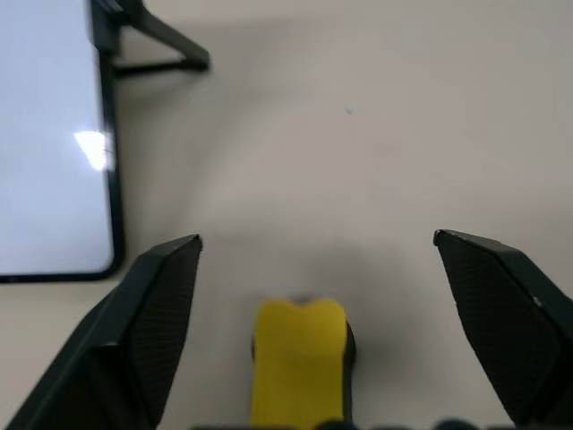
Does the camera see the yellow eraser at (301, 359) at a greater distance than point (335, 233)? No
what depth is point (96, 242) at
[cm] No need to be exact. 14 cm
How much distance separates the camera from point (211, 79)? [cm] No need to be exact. 17 cm
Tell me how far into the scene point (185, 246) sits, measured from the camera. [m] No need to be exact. 0.09 m
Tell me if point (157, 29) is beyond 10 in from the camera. No
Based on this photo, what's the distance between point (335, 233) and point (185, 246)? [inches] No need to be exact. 3 in
